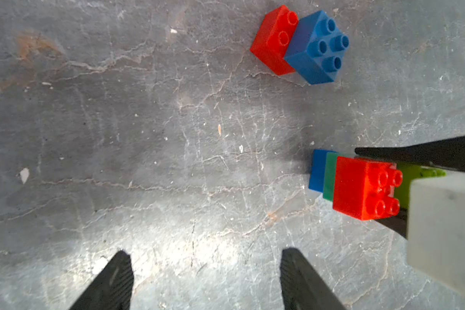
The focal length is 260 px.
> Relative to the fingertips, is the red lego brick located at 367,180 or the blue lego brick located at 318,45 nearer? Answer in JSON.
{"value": "red lego brick"}
